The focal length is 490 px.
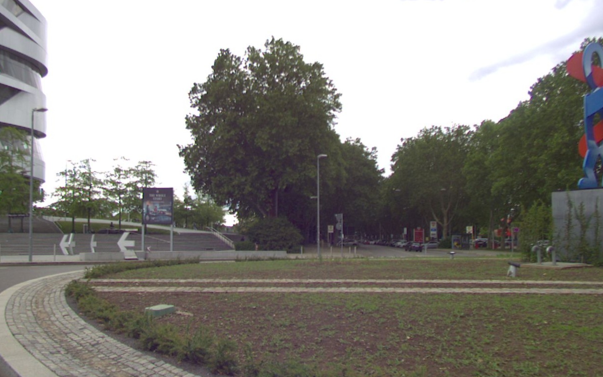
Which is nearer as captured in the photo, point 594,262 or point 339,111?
point 594,262

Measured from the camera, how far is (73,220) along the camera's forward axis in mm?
63714

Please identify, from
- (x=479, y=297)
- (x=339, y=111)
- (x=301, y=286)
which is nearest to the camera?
(x=479, y=297)

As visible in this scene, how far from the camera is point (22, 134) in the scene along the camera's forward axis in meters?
57.2

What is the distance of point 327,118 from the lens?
51.2 m

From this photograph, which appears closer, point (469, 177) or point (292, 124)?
point (292, 124)

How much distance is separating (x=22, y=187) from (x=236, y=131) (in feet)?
89.9

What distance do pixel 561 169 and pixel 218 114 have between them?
1333 inches

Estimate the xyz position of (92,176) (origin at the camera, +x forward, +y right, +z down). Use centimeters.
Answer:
(6051, -2668, -150)

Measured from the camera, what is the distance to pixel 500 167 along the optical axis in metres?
71.0

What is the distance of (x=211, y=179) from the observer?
5805 cm

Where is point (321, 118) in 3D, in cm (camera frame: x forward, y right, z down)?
(5143, 182, -687)

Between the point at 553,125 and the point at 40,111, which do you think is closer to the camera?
the point at 40,111

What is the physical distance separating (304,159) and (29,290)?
4647 cm

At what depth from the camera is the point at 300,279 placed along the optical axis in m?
11.6

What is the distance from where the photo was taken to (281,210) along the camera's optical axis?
62.1 metres

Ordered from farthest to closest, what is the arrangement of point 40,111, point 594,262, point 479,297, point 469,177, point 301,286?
1. point 469,177
2. point 40,111
3. point 594,262
4. point 301,286
5. point 479,297

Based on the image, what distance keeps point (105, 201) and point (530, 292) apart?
194 ft

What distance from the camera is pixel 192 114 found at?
54.9m

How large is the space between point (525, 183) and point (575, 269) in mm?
49731

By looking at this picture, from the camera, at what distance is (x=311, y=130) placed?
167ft

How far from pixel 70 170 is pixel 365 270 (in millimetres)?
64818

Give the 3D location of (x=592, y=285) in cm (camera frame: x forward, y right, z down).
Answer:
(1030, 554, 184)
